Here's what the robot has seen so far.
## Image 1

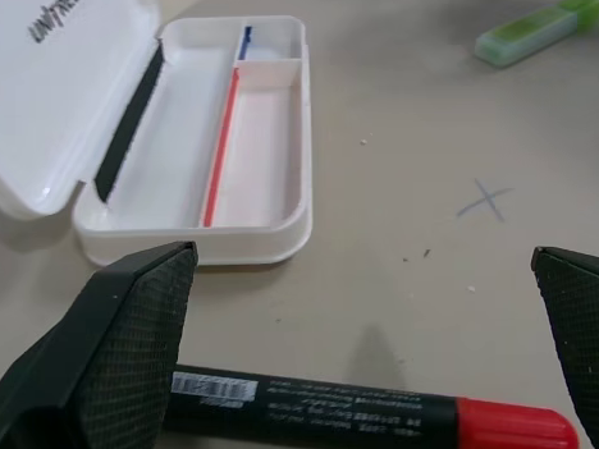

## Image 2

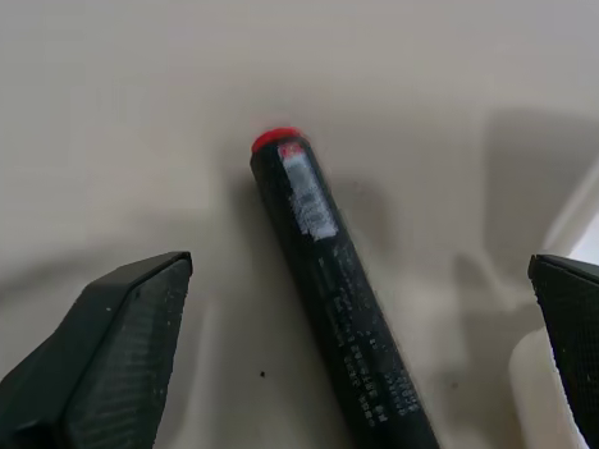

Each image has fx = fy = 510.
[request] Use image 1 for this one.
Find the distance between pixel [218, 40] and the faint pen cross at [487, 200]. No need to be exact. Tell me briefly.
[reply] Around 19 cm, point to point.
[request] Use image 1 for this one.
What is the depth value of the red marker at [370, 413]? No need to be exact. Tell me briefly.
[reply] Looks like 13 cm.
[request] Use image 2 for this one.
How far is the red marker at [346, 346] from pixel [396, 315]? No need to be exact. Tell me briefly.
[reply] The distance is about 2 cm.
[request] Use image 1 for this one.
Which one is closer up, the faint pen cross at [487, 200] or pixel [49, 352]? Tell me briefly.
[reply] It's pixel [49, 352].
